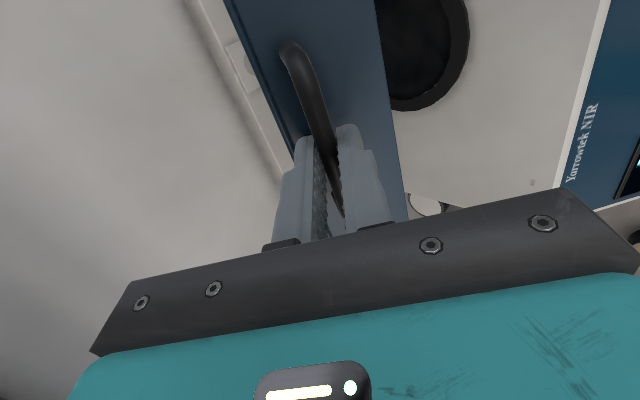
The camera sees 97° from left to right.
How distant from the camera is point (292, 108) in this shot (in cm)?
15.3

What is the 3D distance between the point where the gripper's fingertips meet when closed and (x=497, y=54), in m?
0.154

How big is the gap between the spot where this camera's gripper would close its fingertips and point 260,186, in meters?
0.433

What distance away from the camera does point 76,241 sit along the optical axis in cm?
37.9

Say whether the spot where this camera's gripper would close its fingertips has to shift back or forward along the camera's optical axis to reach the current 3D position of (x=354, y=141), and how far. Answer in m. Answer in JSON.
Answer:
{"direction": "back", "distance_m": 0.024}

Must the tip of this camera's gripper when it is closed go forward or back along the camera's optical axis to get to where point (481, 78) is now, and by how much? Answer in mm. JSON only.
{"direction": "forward", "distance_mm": 72}

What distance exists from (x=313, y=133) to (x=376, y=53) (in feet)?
0.190

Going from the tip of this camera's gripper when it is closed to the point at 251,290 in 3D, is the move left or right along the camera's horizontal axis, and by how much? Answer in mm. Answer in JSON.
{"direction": "left", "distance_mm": 21}

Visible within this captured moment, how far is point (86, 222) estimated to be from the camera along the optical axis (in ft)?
1.251

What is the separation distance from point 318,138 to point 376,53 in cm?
5.9

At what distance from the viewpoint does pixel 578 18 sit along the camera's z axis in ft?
0.548

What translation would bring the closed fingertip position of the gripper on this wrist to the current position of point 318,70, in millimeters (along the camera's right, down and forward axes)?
(-6, -38, -5)

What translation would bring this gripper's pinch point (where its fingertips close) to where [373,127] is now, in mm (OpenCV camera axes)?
(26, -15, 20)

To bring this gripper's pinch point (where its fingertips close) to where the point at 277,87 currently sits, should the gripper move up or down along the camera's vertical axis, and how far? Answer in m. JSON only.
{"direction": "up", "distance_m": 0.029}

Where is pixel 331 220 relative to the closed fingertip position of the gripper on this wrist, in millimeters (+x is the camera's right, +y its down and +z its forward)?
(3, 43, 55)

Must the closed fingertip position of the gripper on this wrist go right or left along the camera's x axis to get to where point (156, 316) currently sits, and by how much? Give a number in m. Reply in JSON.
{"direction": "left", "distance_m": 0.044}

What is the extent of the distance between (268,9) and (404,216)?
0.161 m

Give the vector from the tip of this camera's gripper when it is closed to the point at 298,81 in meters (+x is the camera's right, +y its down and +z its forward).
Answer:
(-0.014, -0.020, -0.035)

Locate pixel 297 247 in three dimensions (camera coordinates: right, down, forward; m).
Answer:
(-0.006, 0.012, 0.070)

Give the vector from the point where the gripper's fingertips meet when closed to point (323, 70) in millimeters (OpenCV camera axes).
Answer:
(-4, -38, -5)
